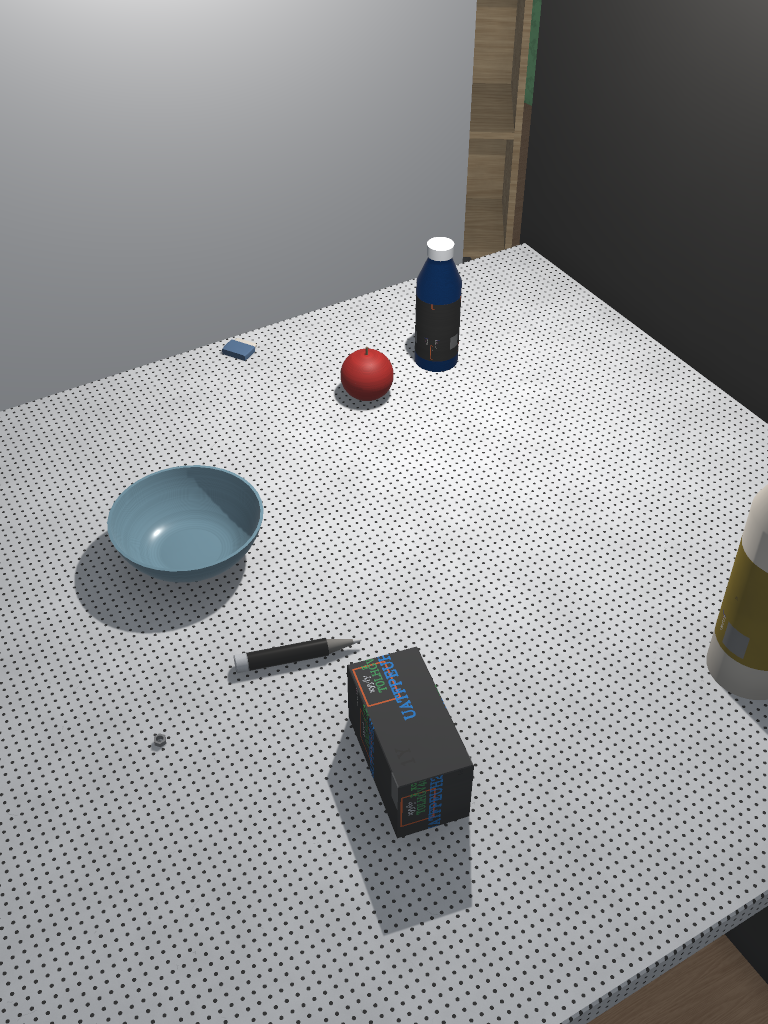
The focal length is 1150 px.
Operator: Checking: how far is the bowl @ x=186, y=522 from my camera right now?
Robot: About 1.16 m from the camera.
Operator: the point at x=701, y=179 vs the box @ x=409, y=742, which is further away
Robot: The point at x=701, y=179 lies farther out.
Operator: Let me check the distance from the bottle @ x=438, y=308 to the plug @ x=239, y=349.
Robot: Looks like 0.25 m.
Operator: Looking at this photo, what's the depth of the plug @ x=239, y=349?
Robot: I'd say 1.37 m.
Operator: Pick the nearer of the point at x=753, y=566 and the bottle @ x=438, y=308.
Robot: I'd say the point at x=753, y=566.
